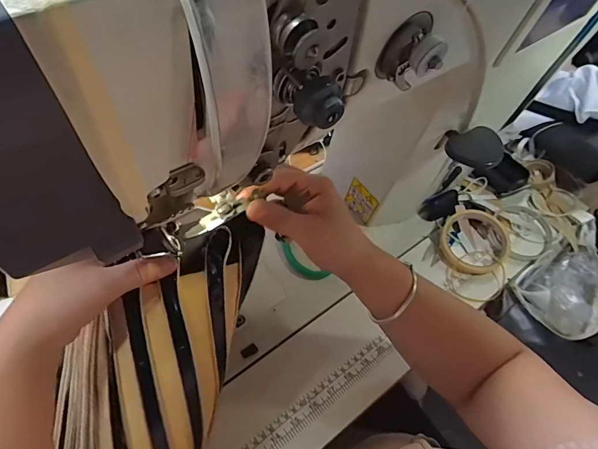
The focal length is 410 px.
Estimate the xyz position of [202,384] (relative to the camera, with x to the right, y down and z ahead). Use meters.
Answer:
(-0.078, 0.130, 0.336)

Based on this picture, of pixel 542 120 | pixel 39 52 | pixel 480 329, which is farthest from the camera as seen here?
pixel 542 120

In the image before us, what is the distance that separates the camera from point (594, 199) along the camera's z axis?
0.634 meters

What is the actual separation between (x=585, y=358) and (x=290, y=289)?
138.4 cm

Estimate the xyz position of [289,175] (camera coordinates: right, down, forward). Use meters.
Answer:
(-0.008, -0.041, 0.340)

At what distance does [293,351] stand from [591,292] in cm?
44.9

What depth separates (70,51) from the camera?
0.123 metres

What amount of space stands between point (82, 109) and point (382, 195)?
420 mm

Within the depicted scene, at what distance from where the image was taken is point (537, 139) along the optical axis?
66.2 cm

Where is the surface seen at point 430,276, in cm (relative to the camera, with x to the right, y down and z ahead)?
(17.3, 6.8, 54.4)

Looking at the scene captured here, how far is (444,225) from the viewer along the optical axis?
58.4 centimetres

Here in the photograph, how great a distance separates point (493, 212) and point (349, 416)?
0.353 m

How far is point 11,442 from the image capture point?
0.266 meters

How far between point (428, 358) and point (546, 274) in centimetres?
31.5

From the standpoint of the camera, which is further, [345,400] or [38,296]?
[345,400]

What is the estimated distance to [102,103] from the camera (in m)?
0.142

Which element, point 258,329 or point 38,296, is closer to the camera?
point 38,296

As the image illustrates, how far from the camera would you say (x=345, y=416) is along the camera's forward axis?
1.447 ft

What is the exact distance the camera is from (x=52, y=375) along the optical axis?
29.1 cm

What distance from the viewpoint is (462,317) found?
381 millimetres

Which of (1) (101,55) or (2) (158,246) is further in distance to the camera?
(2) (158,246)

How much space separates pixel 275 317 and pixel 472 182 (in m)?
0.363

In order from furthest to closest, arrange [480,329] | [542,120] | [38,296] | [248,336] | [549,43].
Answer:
1. [542,120]
2. [549,43]
3. [248,336]
4. [480,329]
5. [38,296]
